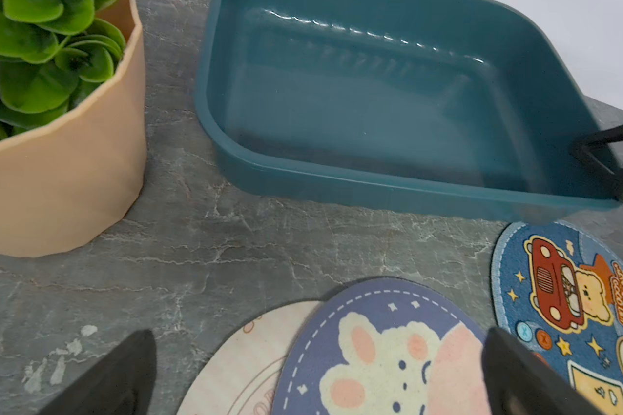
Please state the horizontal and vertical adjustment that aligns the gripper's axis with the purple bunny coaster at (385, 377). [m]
right 0.050 m / down 0.125 m
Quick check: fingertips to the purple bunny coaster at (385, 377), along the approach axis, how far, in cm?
about 7.0 cm
